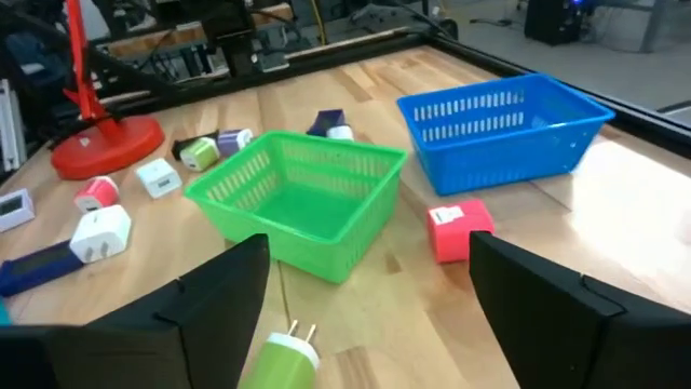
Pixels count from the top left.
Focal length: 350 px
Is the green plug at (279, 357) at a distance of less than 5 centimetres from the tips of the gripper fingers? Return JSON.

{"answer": false}

